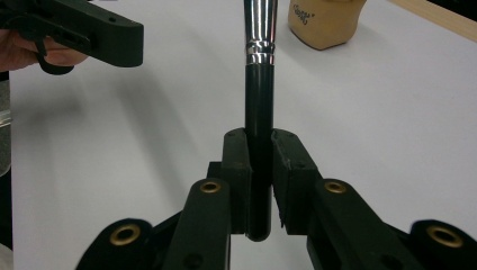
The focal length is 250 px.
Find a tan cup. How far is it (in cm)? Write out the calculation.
Location: (322, 19)
Edge pixels: (289, 24), (356, 24)
Apparent size = 356 - 289 = 67 px
Actual size ≈ 7.5 cm
Depth = focal length * actual size / apparent size = 250 * 7.5 / 67 = 28.0 cm
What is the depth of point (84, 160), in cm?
19.9
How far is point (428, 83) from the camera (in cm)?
25.2
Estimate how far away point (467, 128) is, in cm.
21.6
